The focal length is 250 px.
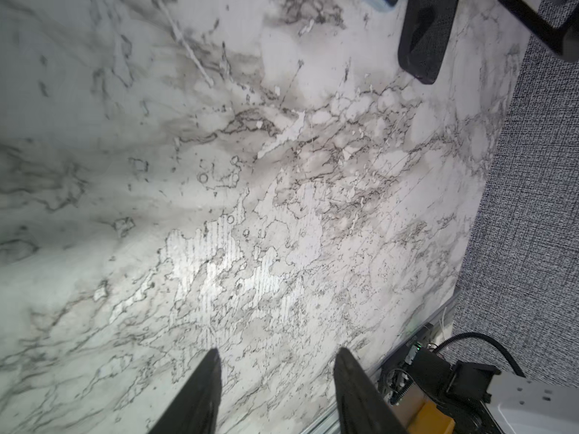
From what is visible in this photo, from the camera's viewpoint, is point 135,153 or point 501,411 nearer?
point 135,153

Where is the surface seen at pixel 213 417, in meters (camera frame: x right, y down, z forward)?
(-0.026, 0.063, 0.079)

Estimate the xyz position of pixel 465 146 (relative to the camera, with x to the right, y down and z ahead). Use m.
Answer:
(0.284, -0.107, 0.422)

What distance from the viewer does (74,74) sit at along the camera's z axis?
9.3 cm

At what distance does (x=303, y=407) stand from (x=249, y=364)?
12.6cm

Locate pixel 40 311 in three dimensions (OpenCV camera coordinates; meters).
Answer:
(-0.110, 0.039, 0.101)

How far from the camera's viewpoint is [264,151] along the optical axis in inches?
6.36

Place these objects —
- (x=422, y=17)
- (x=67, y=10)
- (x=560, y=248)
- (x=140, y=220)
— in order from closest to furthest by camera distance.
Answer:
(x=67, y=10) < (x=140, y=220) < (x=422, y=17) < (x=560, y=248)

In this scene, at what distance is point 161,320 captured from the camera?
140mm

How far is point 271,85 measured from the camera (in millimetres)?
154

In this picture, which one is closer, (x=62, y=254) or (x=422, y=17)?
(x=62, y=254)

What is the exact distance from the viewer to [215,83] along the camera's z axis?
0.131 meters

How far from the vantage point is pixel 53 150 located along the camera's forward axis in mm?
94

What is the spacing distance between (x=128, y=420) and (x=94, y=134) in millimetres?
153

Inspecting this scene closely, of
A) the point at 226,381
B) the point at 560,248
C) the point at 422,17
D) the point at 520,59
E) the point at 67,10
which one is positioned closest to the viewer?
the point at 67,10

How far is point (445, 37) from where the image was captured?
0.890ft

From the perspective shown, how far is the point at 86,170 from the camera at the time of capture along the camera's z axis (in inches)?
4.01

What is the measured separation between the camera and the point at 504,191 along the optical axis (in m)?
0.611

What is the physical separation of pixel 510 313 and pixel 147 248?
2.647ft

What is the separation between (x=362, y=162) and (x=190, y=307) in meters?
0.187

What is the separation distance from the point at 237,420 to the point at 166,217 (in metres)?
0.182

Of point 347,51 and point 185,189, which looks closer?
point 185,189

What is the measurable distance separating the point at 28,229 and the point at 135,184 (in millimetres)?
43
